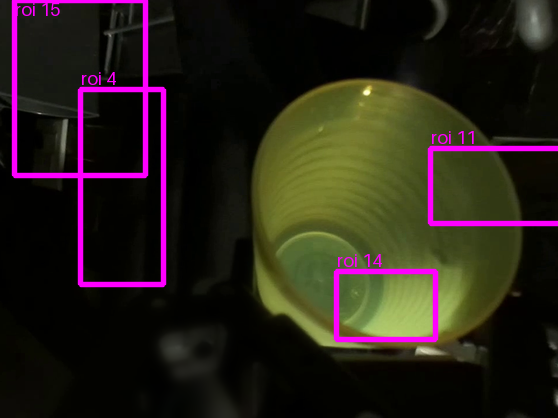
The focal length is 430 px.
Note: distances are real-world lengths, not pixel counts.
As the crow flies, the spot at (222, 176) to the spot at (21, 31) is 19.6 centimeters.
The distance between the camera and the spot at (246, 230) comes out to 26.8 centimeters.
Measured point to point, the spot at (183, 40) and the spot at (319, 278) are 16.1 centimeters apart.
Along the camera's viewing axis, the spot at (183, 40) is 25.1 centimeters out.
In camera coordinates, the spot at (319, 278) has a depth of 20.2 centimeters.
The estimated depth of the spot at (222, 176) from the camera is 27.4 centimeters.
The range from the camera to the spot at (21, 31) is 31.2 centimeters.
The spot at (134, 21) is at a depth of 33.9 centimeters.
